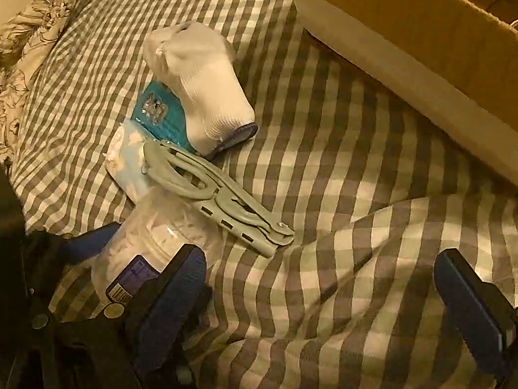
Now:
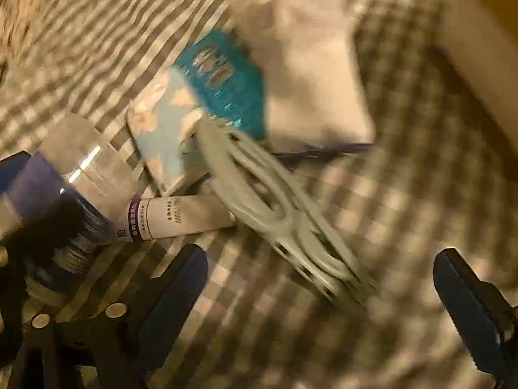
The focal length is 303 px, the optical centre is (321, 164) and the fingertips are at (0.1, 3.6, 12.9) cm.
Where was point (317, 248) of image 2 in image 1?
[236, 208]
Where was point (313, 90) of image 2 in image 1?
[204, 101]
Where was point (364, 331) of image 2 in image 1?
[281, 265]
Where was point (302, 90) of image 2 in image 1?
[198, 104]
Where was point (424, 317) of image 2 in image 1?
[324, 243]
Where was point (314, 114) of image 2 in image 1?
[210, 117]
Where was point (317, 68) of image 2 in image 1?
[202, 85]
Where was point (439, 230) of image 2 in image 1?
[329, 171]
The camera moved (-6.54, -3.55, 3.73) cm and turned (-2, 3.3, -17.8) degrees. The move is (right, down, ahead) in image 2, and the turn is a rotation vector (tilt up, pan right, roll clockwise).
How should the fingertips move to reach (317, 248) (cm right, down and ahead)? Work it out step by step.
Same point in image 1: (236, 208)
Lens distortion: small
With the camera's turn undone = (236, 208) rotated by (2, -3.3, 17.8) degrees = (209, 167)
Parallax in x = 209 - 317 = -108 px
Pixels from centre = 209 - 321 = -112 px
Depth = (focal length * move right - pixels from centre * move ahead) / parallax = (303 * (-6.54) - (-112) * 3.73) / (-108) = (-1981.62 - (-417.76)) / (-108) = -1563.86 / (-108) = 14.5 cm
Right of the camera = (x - centre x) * depth / focal length = (317 - 321) * 14.5 / 303 = -0.2 cm
Down from the camera = (y - centre y) * depth / focal length = (248 - 164) * 14.5 / 303 = 4.0 cm
Offset = (right, down, depth) - fingertips = (-0.2, 4.0, 14.5) - (0.1, 3.6, 12.9) = (-0.3, 0.4, 1.6) cm
Would the fingertips close on that exact spot? maybe
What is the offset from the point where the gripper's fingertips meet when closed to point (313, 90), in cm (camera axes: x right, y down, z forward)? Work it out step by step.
Same point in image 1: (204, 101)
Lens distortion: small
With the camera's turn undone = (204, 101) rotated by (2, -3.3, 17.8) degrees = (210, 52)
Parallax in x = 210 - 313 = -103 px
Pixels from centre = 210 - 321 = -111 px
Depth = (focal length * move right - pixels from centre * move ahead) / parallax = (303 * (-6.54) - (-111) * 3.73) / (-103) = (-1981.62 - (-414.03)) / (-103) = -1567.59 / (-103) = 15.2 cm
Right of the camera = (x - centre x) * depth / focal length = (313 - 321) * 15.2 / 303 = -0.4 cm
Down from the camera = (y - centre y) * depth / focal length = (90 - 164) * 15.2 / 303 = -3.7 cm
Offset = (right, down, depth) - fingertips = (-0.4, -3.7, 15.2) - (0.1, 3.6, 12.9) = (-0.5, -7.3, 2.3) cm
Would the fingertips close on that exact spot? no
